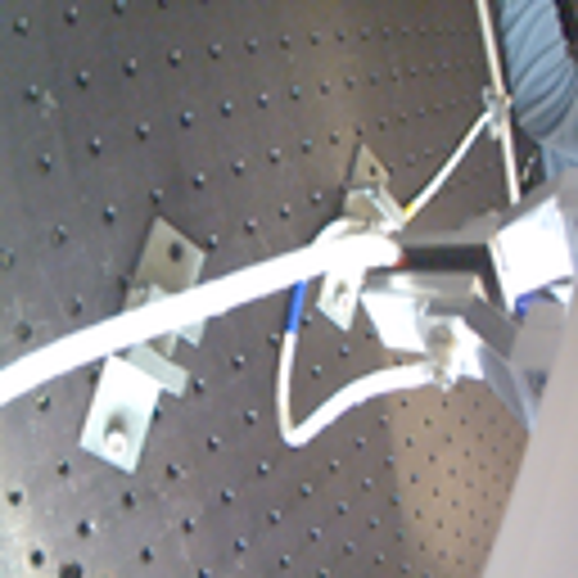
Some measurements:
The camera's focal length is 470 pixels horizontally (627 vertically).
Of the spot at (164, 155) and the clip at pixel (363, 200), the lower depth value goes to the spot at (164, 155).
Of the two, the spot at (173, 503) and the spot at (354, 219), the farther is the spot at (354, 219).
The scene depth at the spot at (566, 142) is 44.2 centimetres.
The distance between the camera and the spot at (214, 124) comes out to 24.4 centimetres.
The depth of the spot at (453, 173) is 37.9 centimetres.
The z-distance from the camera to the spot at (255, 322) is 26.0 centimetres.
